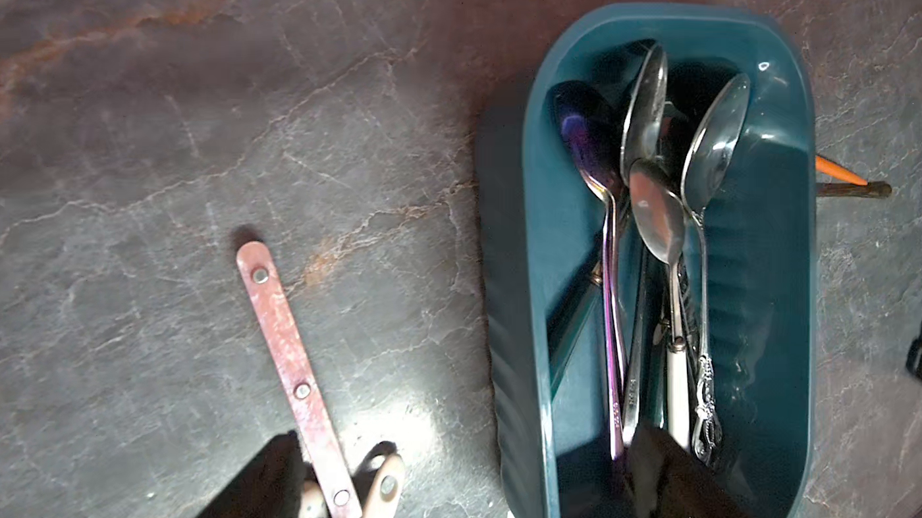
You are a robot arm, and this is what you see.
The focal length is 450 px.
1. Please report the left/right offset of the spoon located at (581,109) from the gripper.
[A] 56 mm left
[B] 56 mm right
B
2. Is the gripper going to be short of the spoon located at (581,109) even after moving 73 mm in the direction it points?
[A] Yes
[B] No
A
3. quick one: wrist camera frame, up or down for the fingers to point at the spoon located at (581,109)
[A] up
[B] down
A
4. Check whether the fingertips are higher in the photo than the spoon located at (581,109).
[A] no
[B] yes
A
